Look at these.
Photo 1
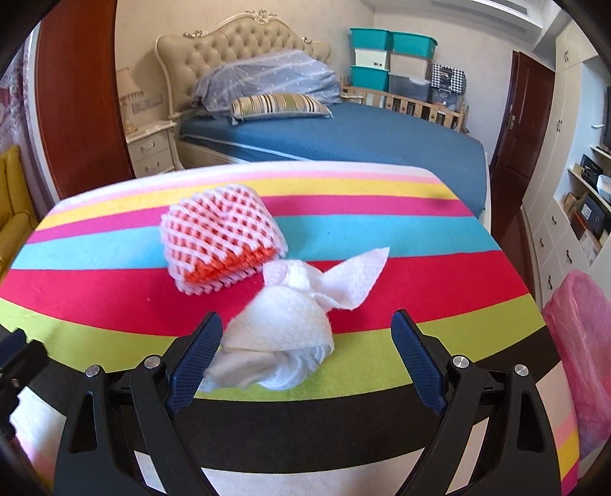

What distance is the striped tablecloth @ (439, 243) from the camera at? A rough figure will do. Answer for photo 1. 0.22 m
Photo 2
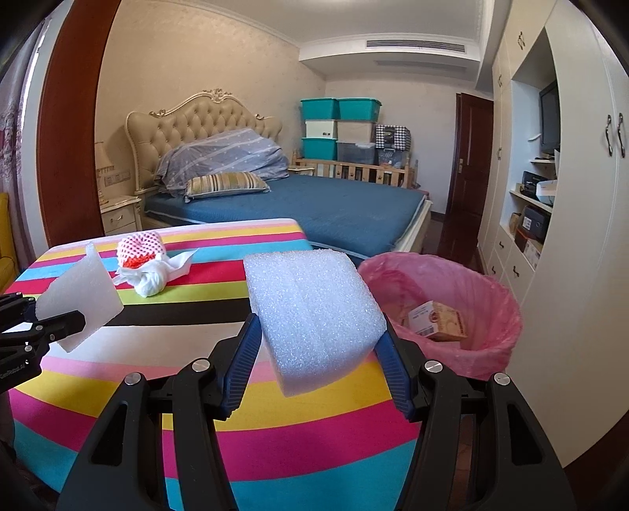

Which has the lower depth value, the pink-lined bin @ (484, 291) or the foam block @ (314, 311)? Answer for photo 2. The foam block
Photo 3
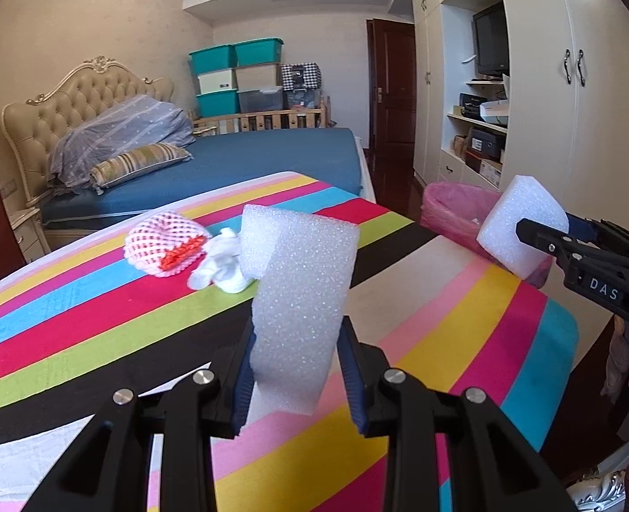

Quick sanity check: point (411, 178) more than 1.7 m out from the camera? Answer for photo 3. Yep
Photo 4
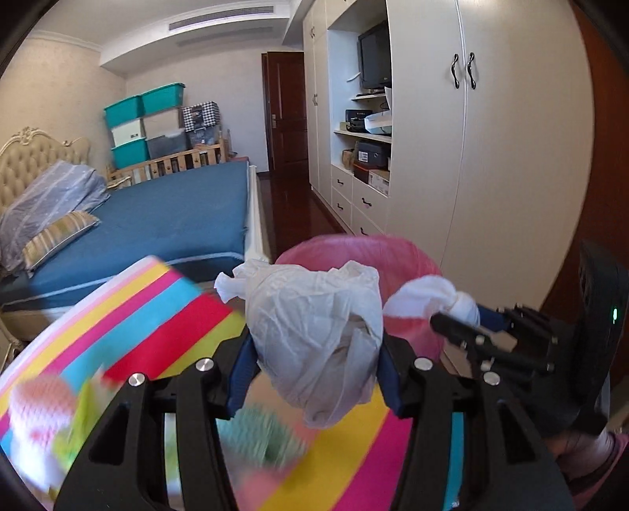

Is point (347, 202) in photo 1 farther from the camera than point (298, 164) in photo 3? Nope
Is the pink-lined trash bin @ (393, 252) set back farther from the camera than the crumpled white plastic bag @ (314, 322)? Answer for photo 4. Yep
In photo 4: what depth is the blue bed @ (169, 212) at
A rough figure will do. 0.98 m
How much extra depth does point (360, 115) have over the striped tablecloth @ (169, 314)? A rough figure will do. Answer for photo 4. 1.43 m
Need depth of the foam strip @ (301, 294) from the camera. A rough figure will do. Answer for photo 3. 0.11 m
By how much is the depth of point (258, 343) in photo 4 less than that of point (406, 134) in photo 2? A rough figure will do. 2.64 m
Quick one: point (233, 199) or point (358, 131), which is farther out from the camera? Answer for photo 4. Point (358, 131)
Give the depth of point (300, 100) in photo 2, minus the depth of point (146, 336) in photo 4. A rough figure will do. 2.98 m
